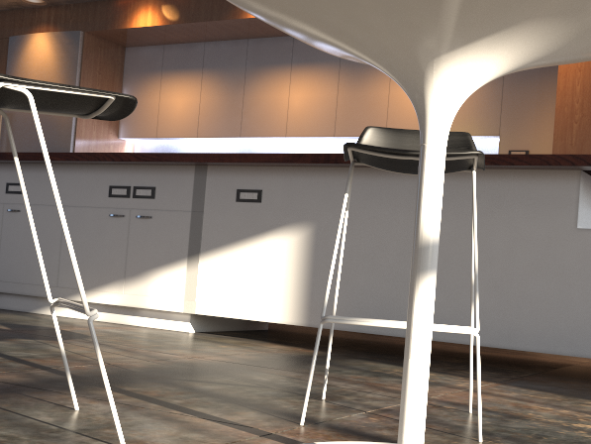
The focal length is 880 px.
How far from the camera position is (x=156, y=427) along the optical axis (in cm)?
202

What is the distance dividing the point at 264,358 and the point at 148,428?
1.75 meters

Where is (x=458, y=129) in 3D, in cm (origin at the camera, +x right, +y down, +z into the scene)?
(129, -73, 689)

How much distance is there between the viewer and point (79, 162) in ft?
16.9

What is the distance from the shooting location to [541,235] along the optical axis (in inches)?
150

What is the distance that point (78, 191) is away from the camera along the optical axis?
5263mm

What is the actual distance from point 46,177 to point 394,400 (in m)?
3.35

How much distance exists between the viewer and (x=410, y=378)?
1665 millimetres

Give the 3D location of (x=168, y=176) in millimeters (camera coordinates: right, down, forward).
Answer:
(-700, -248, 4921)

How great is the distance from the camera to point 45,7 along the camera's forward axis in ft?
28.3

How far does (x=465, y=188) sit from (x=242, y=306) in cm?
135

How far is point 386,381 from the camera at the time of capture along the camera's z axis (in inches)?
127

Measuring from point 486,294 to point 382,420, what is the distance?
1714 mm

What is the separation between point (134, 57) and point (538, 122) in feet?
13.5

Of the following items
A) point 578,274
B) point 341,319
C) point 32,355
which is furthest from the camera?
point 578,274

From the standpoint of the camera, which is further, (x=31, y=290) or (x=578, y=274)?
(x=31, y=290)

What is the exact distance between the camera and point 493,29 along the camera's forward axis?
153 centimetres

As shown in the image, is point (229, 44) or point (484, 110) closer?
point (484, 110)

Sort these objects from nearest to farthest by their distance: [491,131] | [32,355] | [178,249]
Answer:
[32,355]
[178,249]
[491,131]

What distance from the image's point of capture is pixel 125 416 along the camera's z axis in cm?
213

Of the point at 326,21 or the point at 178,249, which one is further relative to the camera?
the point at 178,249

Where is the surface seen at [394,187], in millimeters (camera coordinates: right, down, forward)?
(475, -163, 4193)

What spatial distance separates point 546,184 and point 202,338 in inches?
74.2
